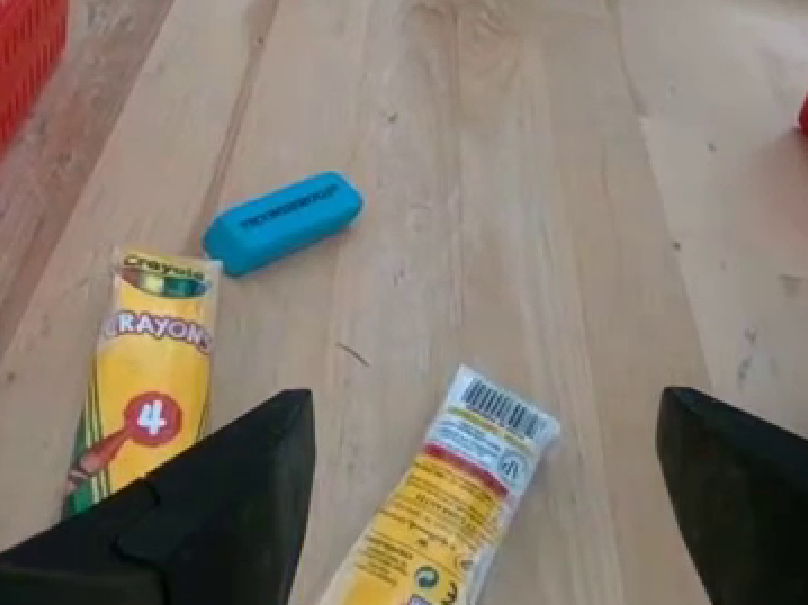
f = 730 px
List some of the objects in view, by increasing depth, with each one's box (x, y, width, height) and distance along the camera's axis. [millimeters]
yellow crayon pack: [63, 250, 158, 265], 192 mm
blue eraser: [203, 173, 159, 104], 249 mm

